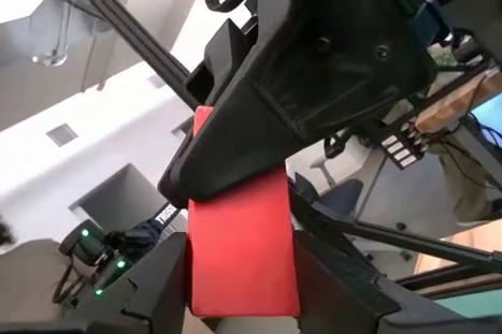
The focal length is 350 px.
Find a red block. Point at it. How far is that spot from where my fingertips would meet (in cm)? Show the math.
Where the fingertips would meet: at (247, 250), depth ≈ 10.9 cm
Red block: at (240, 221), depth ≈ 10.1 cm
Ahead = object depth − fingertip depth = 10.1 − 10.9 = -0.8 cm
Right of the fingertips ≈ -0.3 cm
Down from the fingertips ≈ -1.0 cm
Straight-line distance = √(ahead² + right² + down²) = √((-0.8)² + (-0.3)² + (-1.0)²) = 1.3 cm
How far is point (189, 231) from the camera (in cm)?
10.0
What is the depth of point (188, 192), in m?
0.104
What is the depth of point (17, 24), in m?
2.875
